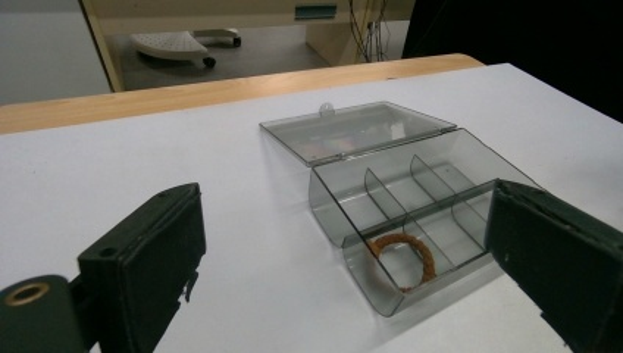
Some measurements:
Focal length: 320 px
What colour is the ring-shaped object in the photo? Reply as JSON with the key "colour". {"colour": "brown"}
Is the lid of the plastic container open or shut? The lid of the container is open.
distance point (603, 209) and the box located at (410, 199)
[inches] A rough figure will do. 8 inches.
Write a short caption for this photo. Clear compartment box on a white tabletop
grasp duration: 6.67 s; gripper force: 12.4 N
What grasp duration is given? The grasp duration is 6.67 s.
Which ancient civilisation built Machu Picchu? The Inca
